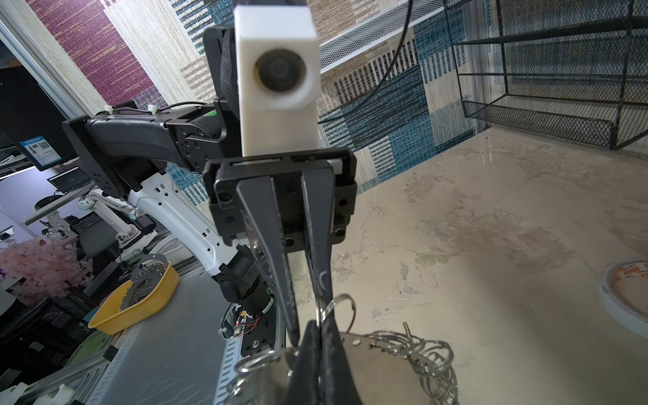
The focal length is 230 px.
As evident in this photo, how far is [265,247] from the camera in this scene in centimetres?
11.3

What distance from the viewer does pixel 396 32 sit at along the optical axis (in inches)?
22.27

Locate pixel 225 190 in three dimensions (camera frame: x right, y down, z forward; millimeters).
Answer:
(-57, -5, 136)

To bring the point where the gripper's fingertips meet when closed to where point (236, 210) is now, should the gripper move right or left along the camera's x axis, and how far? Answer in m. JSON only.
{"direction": "left", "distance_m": 0.054}

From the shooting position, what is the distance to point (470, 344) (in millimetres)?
303

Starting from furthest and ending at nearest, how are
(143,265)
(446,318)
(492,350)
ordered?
(143,265)
(446,318)
(492,350)

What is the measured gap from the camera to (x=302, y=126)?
0.459 ft

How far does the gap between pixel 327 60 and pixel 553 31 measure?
427mm

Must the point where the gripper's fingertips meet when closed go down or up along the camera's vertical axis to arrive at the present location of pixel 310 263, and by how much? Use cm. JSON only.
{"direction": "up", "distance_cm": 2.1}

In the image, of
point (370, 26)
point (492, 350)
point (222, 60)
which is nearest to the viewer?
point (222, 60)

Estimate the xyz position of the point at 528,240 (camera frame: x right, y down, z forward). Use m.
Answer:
(0.344, 0.064, 0.376)

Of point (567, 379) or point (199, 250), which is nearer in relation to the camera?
point (567, 379)

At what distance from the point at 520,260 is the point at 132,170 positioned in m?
0.63

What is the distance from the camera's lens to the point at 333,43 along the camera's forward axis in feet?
1.85

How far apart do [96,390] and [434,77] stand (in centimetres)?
116.8

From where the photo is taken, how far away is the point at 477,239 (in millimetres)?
419

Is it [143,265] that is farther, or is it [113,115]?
[143,265]

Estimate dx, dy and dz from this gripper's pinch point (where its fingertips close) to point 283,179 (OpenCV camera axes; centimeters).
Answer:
(-2.1, -6.2, 4.5)

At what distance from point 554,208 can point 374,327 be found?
0.37m

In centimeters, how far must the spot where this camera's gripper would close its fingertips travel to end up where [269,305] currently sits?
45.2

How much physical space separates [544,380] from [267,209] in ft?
1.16

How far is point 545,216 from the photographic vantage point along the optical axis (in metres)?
0.40

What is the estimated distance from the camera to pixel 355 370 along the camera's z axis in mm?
90

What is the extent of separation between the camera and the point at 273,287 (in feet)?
0.36

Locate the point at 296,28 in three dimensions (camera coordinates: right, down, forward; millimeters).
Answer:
(-9, -60, 85)

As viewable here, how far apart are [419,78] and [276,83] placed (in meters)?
0.71

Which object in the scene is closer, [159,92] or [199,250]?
[199,250]
